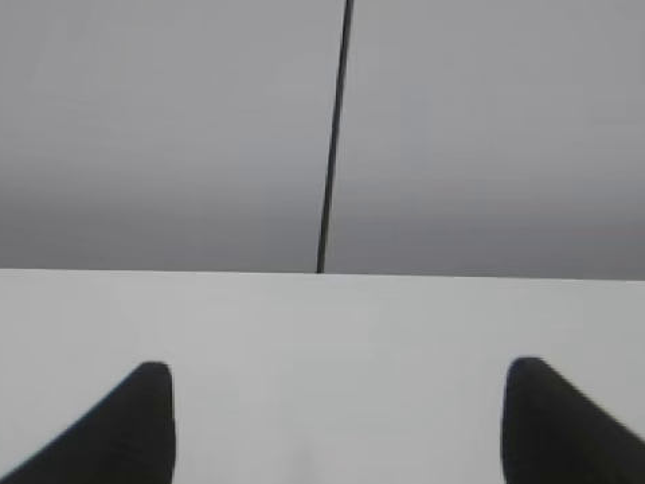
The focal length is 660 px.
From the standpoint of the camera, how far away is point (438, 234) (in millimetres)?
568

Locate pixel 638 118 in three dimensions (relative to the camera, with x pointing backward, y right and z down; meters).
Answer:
(-0.527, 0.253, -0.098)

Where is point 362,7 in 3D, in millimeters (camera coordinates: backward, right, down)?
(-471, 29, -169)

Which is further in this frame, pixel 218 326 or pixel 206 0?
pixel 206 0

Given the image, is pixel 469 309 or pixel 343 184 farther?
pixel 343 184

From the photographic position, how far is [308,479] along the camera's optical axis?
304mm

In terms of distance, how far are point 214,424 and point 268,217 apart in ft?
0.79

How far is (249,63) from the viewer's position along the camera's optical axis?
48.2cm

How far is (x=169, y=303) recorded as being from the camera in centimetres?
41.1

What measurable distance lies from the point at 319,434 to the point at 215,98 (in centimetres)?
27.1

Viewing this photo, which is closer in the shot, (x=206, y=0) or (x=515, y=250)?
(x=206, y=0)

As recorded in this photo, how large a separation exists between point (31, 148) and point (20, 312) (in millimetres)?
163

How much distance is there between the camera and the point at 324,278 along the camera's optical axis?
451 millimetres

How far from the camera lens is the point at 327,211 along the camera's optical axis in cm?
55.1

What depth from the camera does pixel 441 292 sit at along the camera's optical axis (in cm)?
45.0

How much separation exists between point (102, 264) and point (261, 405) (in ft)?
0.90

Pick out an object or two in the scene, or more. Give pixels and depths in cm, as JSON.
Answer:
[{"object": "grey wall panels", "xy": [112, 89], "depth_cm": 48.4}]

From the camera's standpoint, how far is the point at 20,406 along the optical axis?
1.076 ft
